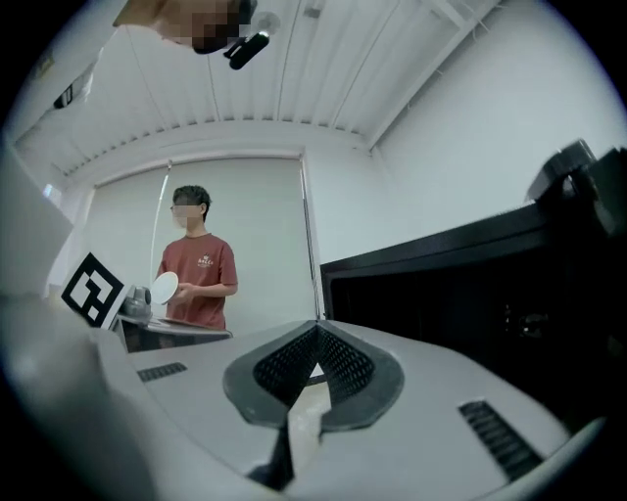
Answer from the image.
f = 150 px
Q1. distance camera the point at 304,254
A1. 1.58 meters

Q2. How far is the point at 362,223 to the point at 310,177?
A2. 0.77 meters

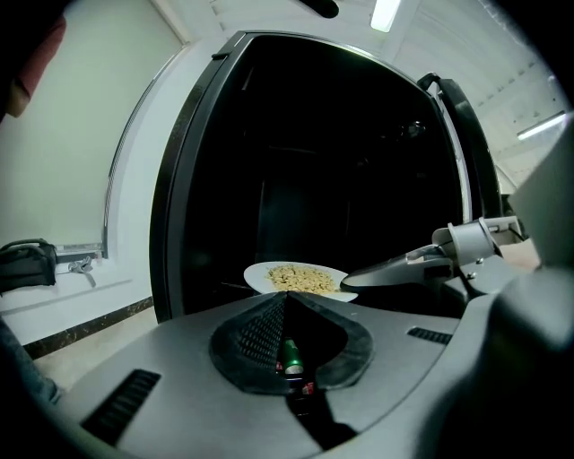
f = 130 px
Q3. distance camera the dark open fridge at 315,162
A3. 0.40 meters

Q4. How far is the dark open fridge at 315,162 to the point at 320,285?
A4. 0.38 meters

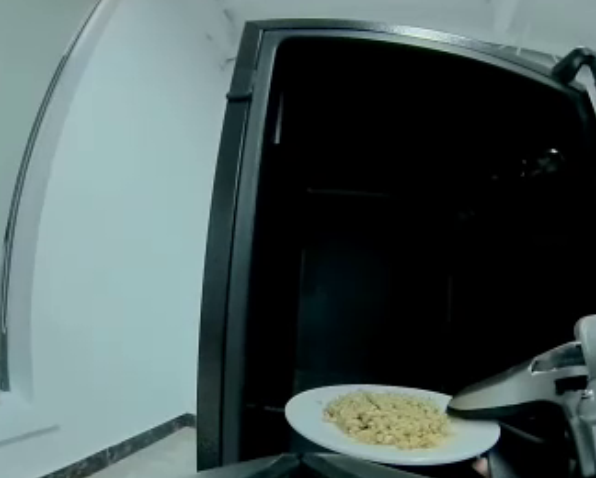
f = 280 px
Q5. distance camera the fridge at 431,225
A5. 0.51 meters

Q6. How far is the fridge at 431,225 to the point at 114,341?
A6. 1.31 meters

